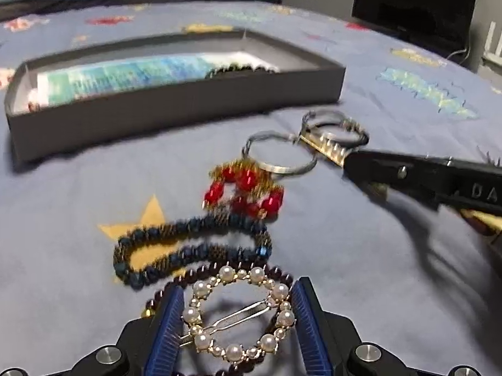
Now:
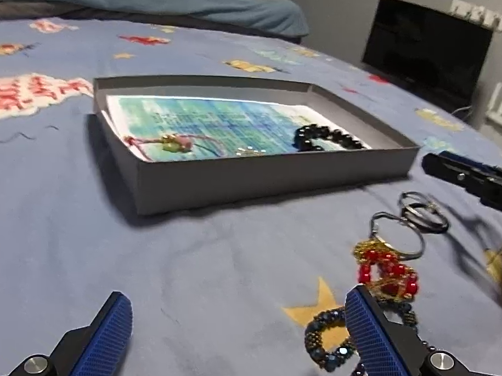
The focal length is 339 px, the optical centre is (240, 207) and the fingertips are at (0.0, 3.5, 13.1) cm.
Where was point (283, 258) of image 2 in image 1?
[126, 182]
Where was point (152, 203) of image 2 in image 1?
[26, 151]
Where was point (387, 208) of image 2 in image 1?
[283, 129]
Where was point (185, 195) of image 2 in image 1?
[56, 140]
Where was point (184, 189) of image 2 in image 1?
[53, 134]
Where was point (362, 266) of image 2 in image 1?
[212, 185]
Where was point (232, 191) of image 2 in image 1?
[105, 130]
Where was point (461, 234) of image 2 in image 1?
[379, 147]
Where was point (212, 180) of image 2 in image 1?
[80, 122]
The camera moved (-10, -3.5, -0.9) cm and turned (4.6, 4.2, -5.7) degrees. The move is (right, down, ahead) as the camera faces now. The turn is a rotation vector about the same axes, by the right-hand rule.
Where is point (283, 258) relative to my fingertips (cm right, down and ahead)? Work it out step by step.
Match in image 1: (126, 182)
Lens distortion: small
Without the rotation = (126, 182) rotated by (-4.6, -4.2, 5.7) degrees = (100, 196)
Shift in x = 100 - 283 = -183 px
Pixels from centre = 100 - 240 = -140 px
Depth = (focal length × move right - pixels from centre × move ahead) / shift = (339 × (-10) - (-140) × (-0.9)) / (-183) = (-3390 - 126) / (-183) = -3516 / (-183) = 19.2 cm
Right of the camera = (x - centre x) × depth / focal length = (283 - 240) × 19.2 / 339 = 2.4 cm
Down from the camera = (y - centre y) × depth / focal length = (258 - 207) × 19.2 / 339 = 2.9 cm
From the fingertips = (right, down, depth) - fingertips = (2.4, 2.9, 19.2) - (0.0, 3.5, 13.1) = (2.4, -0.6, 6.1) cm
Between the fingers? no
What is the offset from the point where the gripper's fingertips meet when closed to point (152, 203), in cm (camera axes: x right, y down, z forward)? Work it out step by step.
Match in image 1: (26, 151)
Lens distortion: too large to triangulate
Depth by eye ≈ 18.9 cm
Right of the camera = (x - centre x) × depth / focal length = (152 - 240) × 18.9 / 339 = -4.9 cm
Down from the camera = (y - centre y) × depth / focal length = (203 - 207) × 18.9 / 339 = -0.2 cm
From the fingertips = (right, down, depth) - fingertips = (-4.9, -0.2, 18.9) - (0.0, 3.5, 13.1) = (-4.9, -3.7, 5.8) cm
Between the fingers? no
